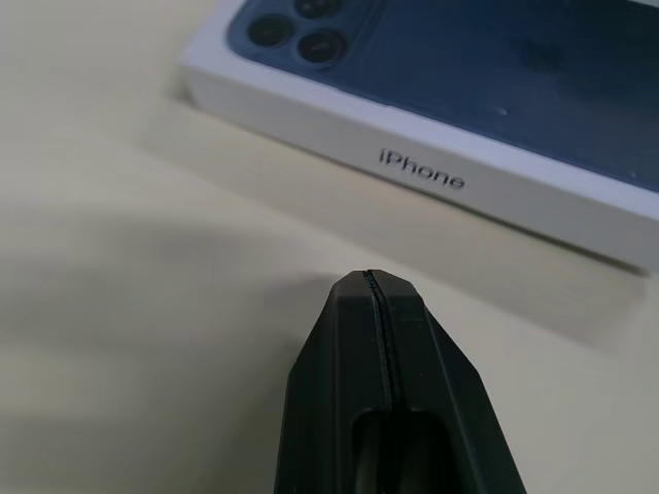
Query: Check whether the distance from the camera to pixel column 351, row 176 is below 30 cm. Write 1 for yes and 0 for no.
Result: 1
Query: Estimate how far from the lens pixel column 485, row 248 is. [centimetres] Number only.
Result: 12.9
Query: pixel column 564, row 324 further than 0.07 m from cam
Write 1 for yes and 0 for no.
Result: 1
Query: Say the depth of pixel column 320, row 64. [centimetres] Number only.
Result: 12.0
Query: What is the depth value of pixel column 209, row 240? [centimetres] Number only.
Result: 12.3
